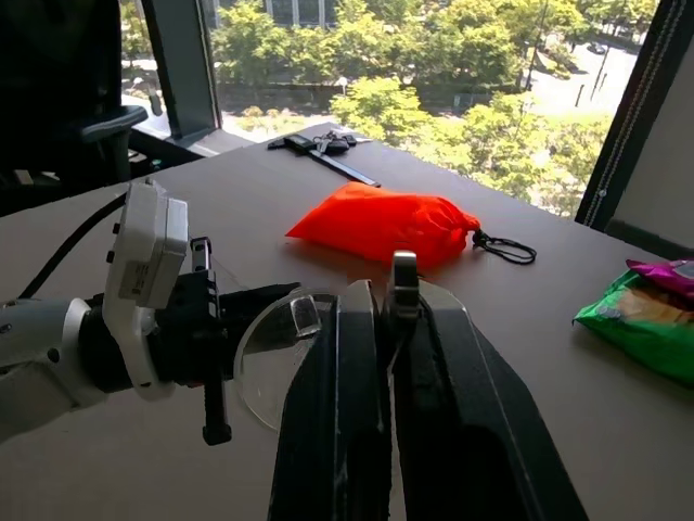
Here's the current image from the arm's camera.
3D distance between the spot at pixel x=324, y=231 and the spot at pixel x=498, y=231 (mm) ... 227
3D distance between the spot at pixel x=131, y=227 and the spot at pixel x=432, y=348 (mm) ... 151
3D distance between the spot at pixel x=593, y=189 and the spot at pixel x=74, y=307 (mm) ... 788
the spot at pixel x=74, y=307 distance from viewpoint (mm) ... 216
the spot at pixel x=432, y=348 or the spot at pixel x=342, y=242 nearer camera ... spot at pixel x=432, y=348
